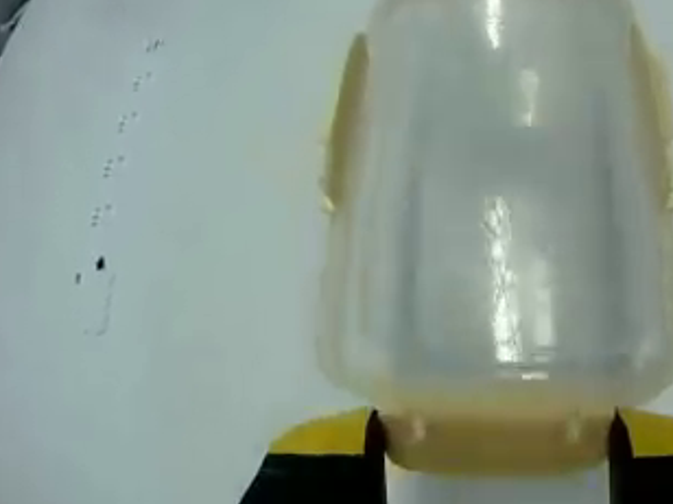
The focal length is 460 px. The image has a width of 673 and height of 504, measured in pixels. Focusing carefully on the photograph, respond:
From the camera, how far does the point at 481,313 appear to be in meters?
0.182

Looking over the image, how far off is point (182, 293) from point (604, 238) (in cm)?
24.7

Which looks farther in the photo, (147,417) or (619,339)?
(147,417)

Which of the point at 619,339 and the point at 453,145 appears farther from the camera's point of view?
the point at 453,145

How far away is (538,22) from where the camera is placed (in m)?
0.191

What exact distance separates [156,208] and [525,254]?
25.8 centimetres

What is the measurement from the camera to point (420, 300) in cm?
19.3

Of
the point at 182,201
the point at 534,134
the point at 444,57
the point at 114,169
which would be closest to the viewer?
the point at 534,134

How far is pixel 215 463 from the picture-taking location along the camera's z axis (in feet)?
0.827

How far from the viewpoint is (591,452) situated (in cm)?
9.9

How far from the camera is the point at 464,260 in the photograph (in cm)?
19.0

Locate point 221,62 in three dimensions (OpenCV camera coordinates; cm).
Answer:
(-10.0, -14.4, 34.4)

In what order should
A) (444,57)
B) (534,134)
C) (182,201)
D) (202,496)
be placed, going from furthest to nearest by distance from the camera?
1. (182,201)
2. (202,496)
3. (444,57)
4. (534,134)

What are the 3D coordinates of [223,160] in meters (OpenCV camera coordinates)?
(-0.079, -0.059, 0.308)

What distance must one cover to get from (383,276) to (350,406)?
75 mm

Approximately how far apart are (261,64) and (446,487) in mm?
297

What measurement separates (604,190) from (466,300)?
3.00 inches

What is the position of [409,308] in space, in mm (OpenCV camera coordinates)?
(30, 24, 194)

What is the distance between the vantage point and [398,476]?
209 millimetres

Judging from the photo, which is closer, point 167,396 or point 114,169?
point 167,396

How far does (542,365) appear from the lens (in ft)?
0.547

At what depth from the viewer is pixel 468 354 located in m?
0.179

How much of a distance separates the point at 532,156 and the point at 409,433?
0.443 ft
